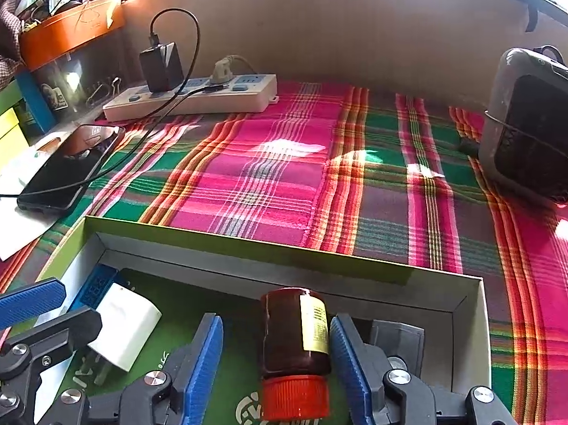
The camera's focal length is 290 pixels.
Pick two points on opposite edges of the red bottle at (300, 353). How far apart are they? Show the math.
Real size: about 2.7 cm
Edge pixels: (260, 355), (328, 353)
Size in the image = sqrt((328 - 260)^2 + (355 - 353)^2) = 68 px
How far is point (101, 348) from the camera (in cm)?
12.4
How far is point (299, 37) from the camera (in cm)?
35.5
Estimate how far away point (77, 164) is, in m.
0.26
